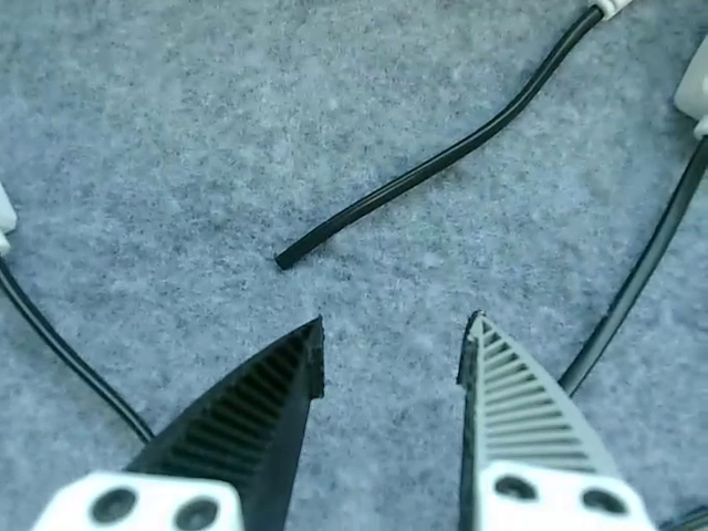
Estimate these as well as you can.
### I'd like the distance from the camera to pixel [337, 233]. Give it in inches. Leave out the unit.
5.9

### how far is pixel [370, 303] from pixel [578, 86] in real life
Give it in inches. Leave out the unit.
3.7

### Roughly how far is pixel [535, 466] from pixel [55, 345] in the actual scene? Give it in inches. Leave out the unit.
5.0

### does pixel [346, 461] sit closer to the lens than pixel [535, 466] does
no

